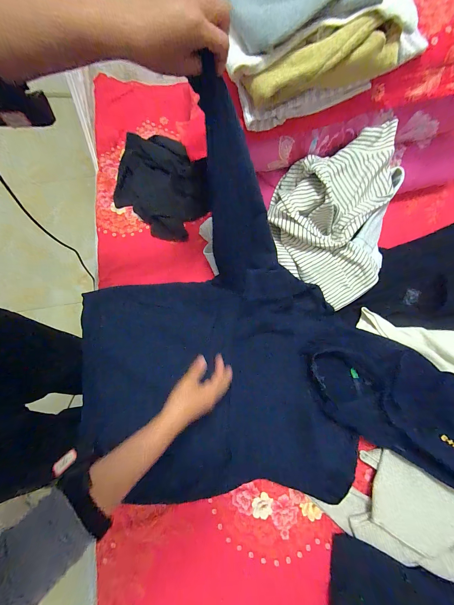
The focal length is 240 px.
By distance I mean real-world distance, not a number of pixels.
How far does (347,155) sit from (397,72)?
0.449 ft

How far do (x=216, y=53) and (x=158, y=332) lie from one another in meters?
0.51

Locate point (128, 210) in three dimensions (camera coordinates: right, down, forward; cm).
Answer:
(-27.8, -26.1, 67.4)

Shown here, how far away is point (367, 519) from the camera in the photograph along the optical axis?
1.484ft

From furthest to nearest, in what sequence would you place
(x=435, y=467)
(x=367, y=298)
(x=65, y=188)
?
1. (x=65, y=188)
2. (x=367, y=298)
3. (x=435, y=467)

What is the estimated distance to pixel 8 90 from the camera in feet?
0.86

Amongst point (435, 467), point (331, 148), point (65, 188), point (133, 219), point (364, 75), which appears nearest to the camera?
point (364, 75)

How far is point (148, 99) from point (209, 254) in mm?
651

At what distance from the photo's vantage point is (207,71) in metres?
0.29

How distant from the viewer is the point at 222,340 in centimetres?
58.9

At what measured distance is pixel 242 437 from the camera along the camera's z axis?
0.51 meters

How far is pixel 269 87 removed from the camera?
1.268 feet

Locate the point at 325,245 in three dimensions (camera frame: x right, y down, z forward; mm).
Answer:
(214, -124, 516)

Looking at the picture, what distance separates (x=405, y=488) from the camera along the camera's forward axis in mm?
457

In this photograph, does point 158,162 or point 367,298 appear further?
point 158,162

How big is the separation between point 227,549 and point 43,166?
1770mm

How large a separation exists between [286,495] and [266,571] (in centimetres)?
12.9

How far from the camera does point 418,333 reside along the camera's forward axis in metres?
0.55

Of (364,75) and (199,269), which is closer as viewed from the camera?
(364,75)

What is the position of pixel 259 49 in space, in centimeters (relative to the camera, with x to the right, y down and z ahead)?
(5.0, -39.0, 36.7)

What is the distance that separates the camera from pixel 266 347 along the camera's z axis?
577 millimetres

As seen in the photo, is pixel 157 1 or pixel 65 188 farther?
pixel 65 188

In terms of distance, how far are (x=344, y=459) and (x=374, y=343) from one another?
25.3 cm
